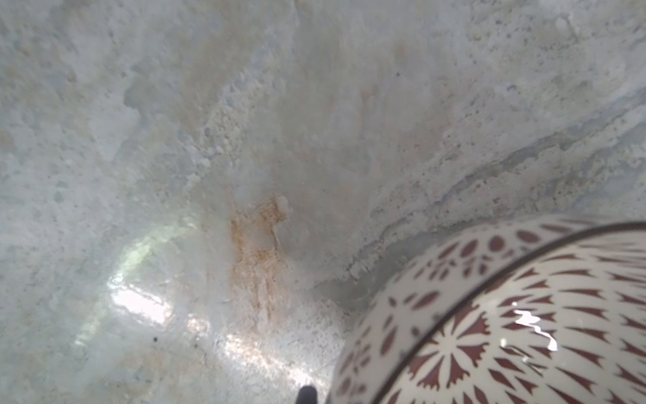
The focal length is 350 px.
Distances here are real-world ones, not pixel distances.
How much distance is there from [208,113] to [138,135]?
2.2cm

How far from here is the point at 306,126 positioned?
115 millimetres

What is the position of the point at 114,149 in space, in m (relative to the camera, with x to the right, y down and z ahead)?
(-0.063, -0.015, 0.109)

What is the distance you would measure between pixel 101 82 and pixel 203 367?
0.312 ft

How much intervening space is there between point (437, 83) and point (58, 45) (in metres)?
0.114

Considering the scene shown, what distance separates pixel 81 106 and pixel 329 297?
98mm

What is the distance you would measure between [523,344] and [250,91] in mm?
123

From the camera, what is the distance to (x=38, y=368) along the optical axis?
12.2 cm

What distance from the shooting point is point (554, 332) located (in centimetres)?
11.6

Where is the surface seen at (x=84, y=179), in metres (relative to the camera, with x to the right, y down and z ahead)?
(-0.073, -0.007, 0.110)

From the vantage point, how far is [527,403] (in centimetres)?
12.0

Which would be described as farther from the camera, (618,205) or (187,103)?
(618,205)

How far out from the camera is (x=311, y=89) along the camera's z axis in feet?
0.371

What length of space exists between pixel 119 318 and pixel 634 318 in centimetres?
15.9

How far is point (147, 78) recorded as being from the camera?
10.6 cm

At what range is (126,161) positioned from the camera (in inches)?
4.35

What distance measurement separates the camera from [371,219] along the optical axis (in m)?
0.126

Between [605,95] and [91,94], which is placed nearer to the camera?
[91,94]

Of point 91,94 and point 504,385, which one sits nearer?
point 91,94

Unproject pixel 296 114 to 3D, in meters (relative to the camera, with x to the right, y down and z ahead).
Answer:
(-0.009, -0.026, 0.114)

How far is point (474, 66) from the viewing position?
0.119m
